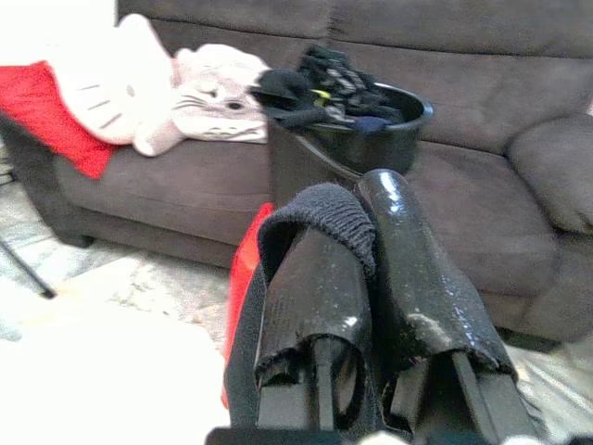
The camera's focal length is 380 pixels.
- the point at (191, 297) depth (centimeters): 120.7
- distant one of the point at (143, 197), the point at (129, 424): point at (143, 197)
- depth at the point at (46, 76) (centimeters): 102.8
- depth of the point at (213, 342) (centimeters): 106.4
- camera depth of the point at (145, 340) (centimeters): 105.7
